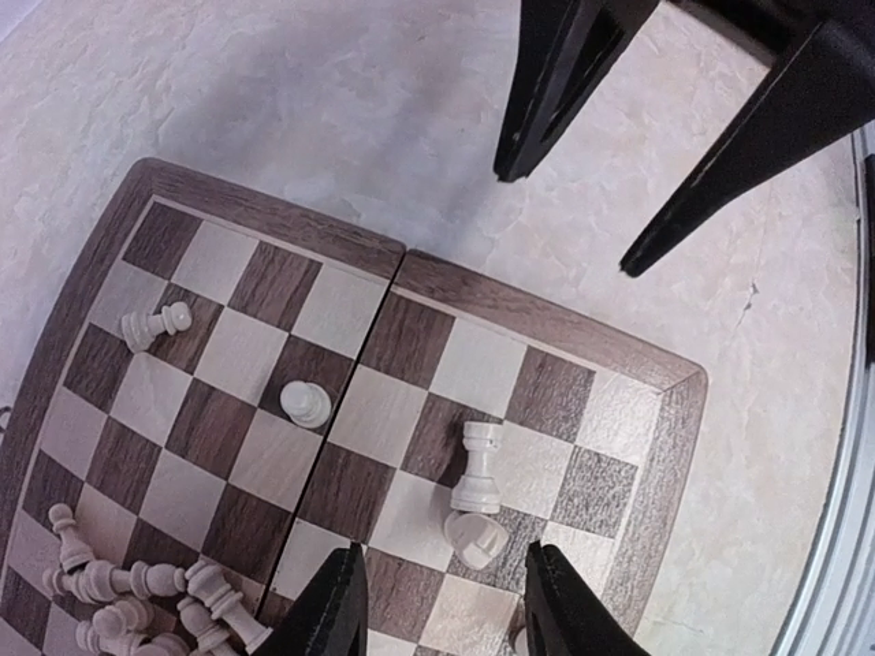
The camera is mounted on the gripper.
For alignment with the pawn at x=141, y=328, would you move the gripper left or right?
left
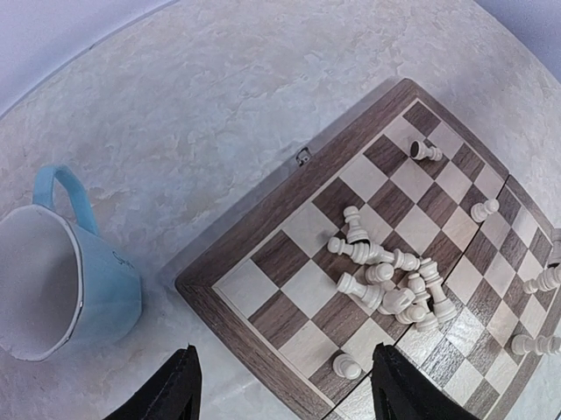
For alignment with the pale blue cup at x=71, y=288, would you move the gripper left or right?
left
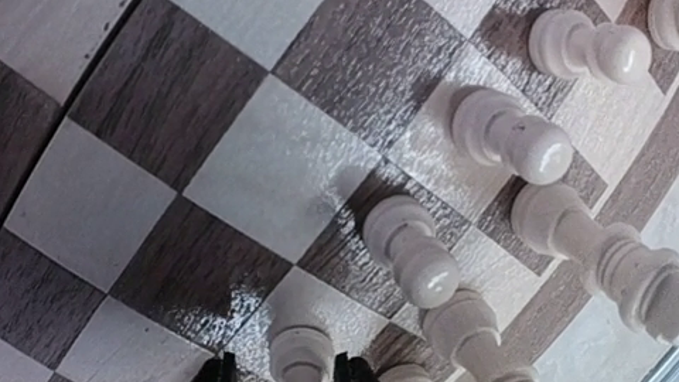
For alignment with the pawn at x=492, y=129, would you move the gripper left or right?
right
